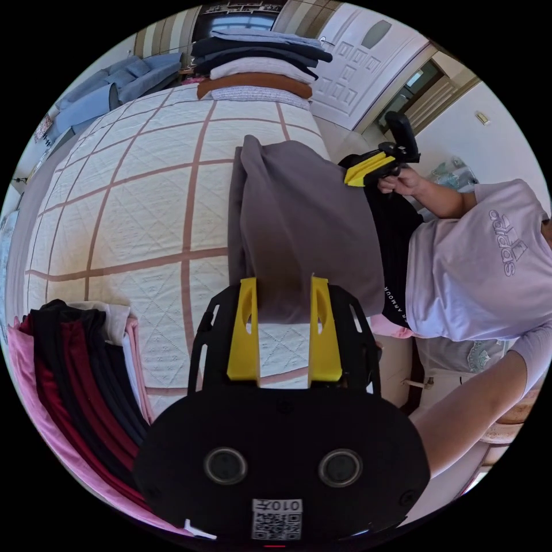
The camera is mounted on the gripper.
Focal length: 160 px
Q: Measure the straight-line distance from the surface at (x=326, y=374) to the surface at (x=387, y=325). Give it in inches.
A: 26.6
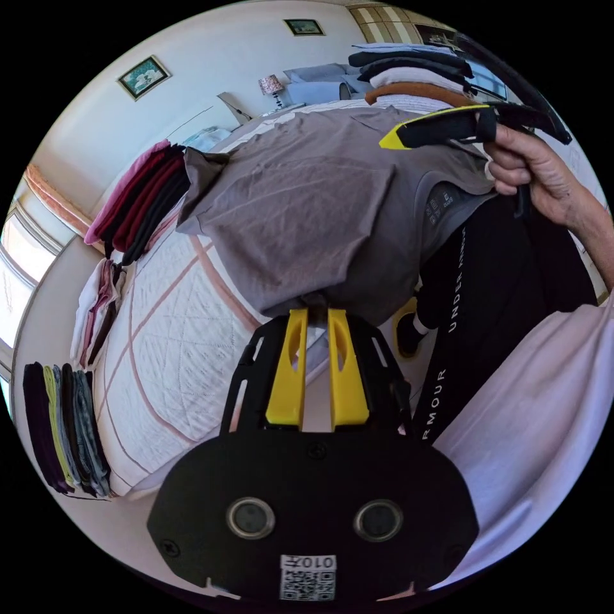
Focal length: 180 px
Q: Measure the straight-line distance from the surface at (x=225, y=346) to the surface at (x=407, y=260). Give it in inches.
A: 9.4
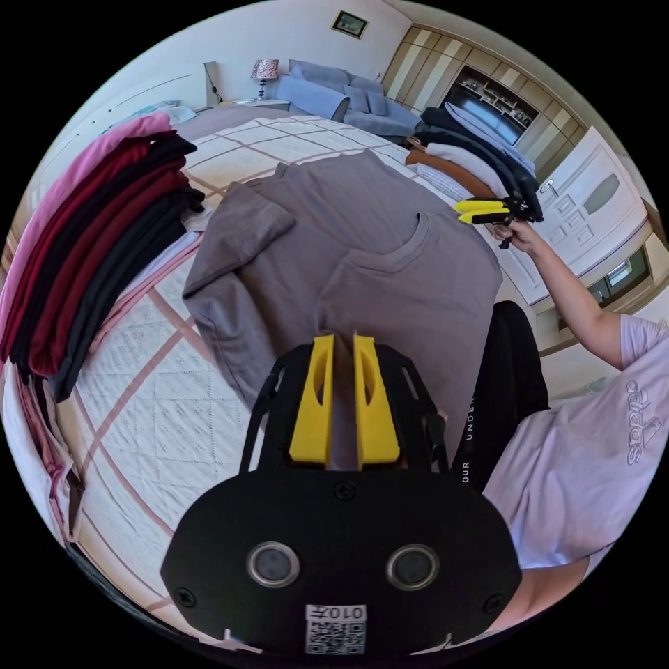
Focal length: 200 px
Q: Measure the straight-line distance from the surface at (x=179, y=246) to the surface at (x=235, y=420). Give it in inches.
A: 8.8
